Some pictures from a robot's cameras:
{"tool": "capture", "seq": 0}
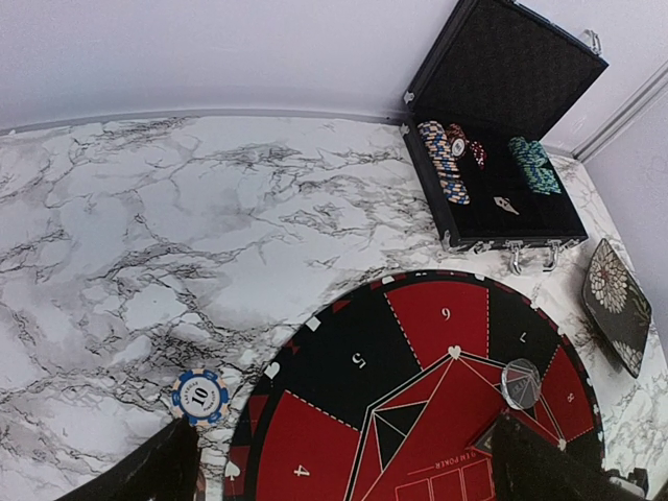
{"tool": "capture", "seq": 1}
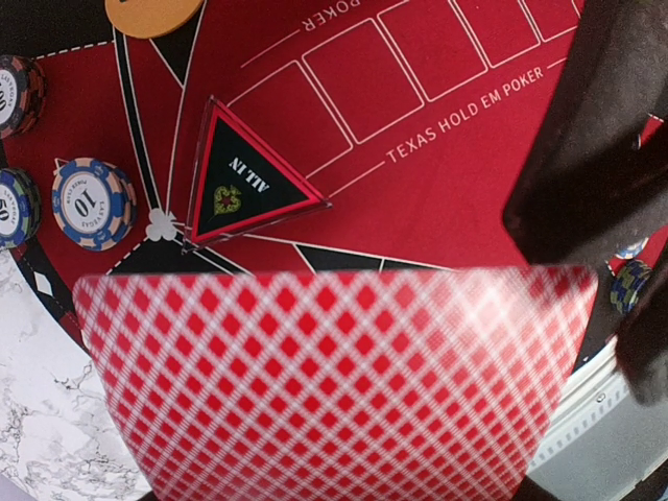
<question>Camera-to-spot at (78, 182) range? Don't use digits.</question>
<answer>Twelve centimetres.</answer>
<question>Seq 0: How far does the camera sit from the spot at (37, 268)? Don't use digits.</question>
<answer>Twenty-six centimetres.</answer>
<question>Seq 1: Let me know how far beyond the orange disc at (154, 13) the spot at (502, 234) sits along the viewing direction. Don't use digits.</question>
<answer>Six centimetres.</answer>
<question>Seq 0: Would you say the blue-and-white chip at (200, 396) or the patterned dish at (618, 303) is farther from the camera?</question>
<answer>The patterned dish.</answer>
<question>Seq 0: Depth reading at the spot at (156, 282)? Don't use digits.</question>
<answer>Thirty centimetres.</answer>
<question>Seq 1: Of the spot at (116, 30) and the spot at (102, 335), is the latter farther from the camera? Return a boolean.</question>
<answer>False</answer>
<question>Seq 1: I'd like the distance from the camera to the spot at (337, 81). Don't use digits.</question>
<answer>Thirteen centimetres.</answer>
